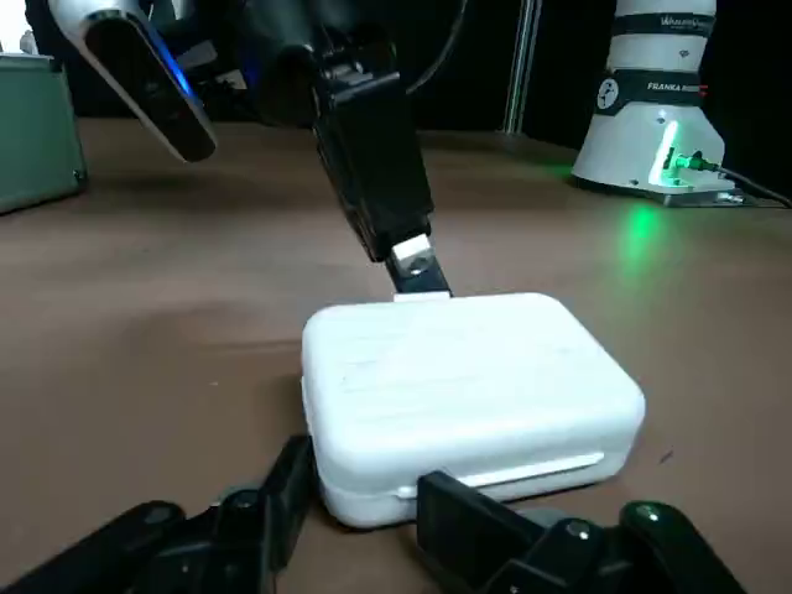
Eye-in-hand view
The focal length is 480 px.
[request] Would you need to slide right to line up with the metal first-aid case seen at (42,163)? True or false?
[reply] False.
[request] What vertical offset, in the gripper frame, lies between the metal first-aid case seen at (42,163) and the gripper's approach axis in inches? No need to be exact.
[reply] 5 up
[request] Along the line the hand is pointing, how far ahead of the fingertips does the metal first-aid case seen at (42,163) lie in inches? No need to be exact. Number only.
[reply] 11
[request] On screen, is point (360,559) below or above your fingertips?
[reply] Below.
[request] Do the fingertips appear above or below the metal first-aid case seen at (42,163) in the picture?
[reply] Below.
